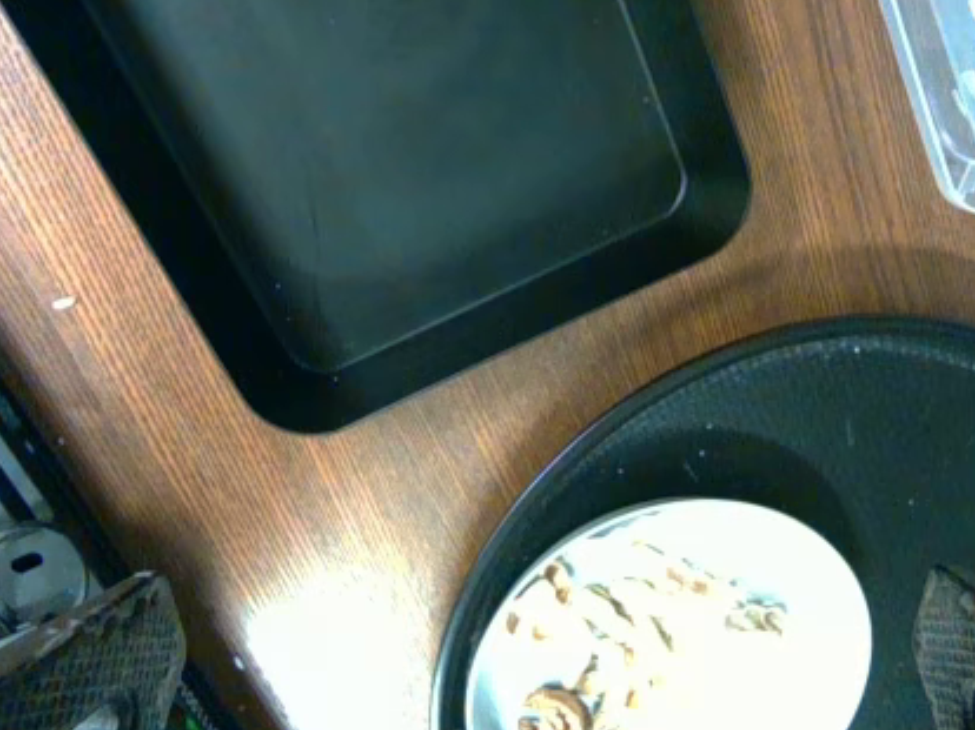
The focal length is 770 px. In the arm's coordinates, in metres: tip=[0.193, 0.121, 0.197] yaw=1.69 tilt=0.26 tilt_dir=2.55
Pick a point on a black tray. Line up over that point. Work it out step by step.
Black tray: at (399, 107)
Where the gripper would land: (459, 292)
Gap right in the image ~ -0.020 m
Gap up in the image ~ 0.068 m
Image right, in the arm's axes = (cos(yaw), sin(yaw)) = (cos(1.69), sin(1.69)) = (-0.119, 0.993)
Image up, in the arm's axes = (-sin(yaw), cos(yaw)) = (-0.993, -0.119)
Move = gap right * image right + gap up * image up = -0.020 * (-0.119, 0.993) + 0.068 * (-0.993, -0.119) = (-0.065, -0.028) m
New position = tip + move = (0.193, 0.121) + (-0.065, -0.028) = (0.128, 0.093) m
Distance to move = sqrt((-0.065)**2 + (-0.028)**2) = 0.071 m
Lined up before the move (within 0.02 m)? 0.071 >= 0.02, so no
